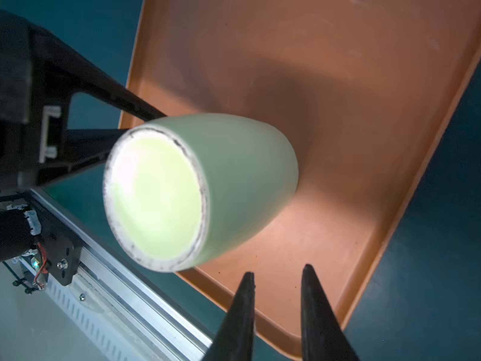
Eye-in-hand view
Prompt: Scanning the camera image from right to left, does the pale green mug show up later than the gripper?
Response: yes

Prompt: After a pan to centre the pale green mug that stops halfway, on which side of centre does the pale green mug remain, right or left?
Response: left

